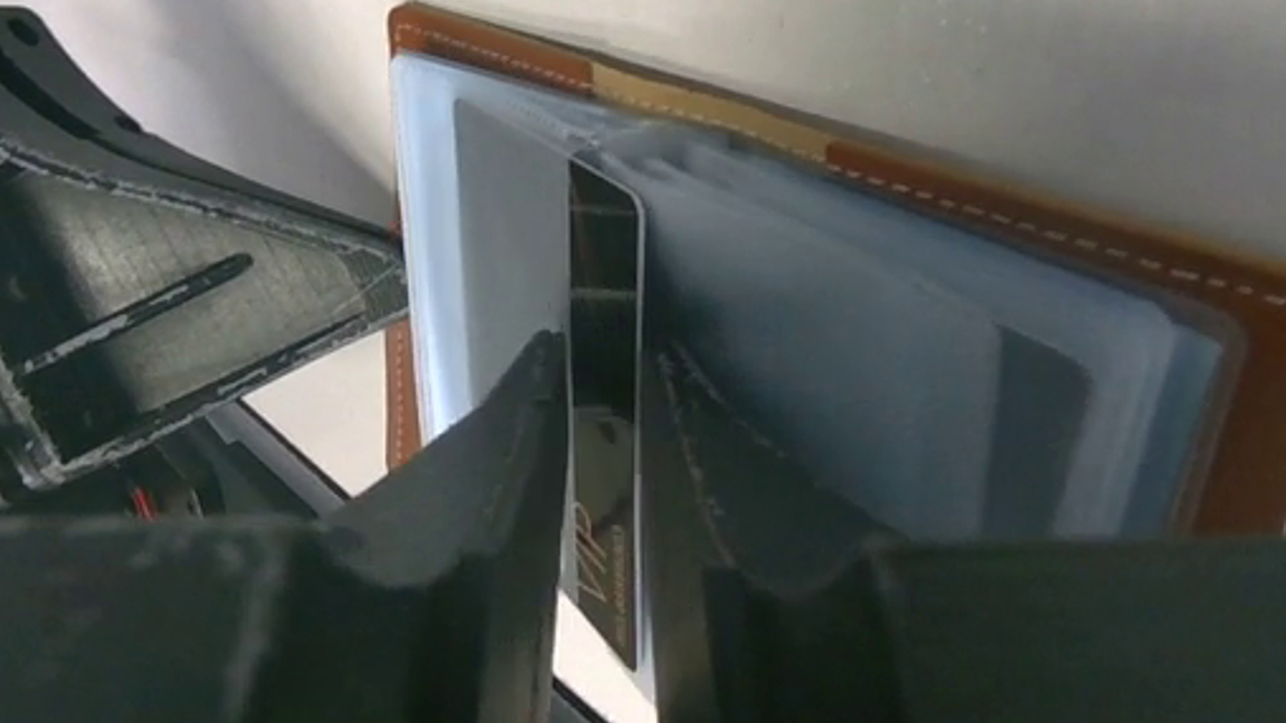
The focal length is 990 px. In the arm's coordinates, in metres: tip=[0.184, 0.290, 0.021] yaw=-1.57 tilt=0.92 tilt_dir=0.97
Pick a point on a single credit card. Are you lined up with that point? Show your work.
Single credit card: pixel (604, 234)
Going straight down, the gripper lands at: (673, 318)
Offset right in the image ≈ 0.002 m
Offset up in the image ≈ 0.021 m
Image right, in the arm's axes = (cos(yaw), sin(yaw)) = (cos(-1.57), sin(-1.57)) = (0.001, -1.000)
Image up, in the arm's axes = (-sin(yaw), cos(yaw)) = (1.000, 0.001)
Move = offset right · image right + offset up · image up = 0.002 · (0.001, -1.000) + 0.021 · (1.000, 0.001) = (0.021, -0.002) m
Goal = tip + move = (0.184, 0.290) + (0.021, -0.002) = (0.205, 0.288) m
Length of the move = √(0.021² + (-0.002)²) = 0.021 m
Lined up (within 0.02 m)? 0.021 ≥ 0.02, so no
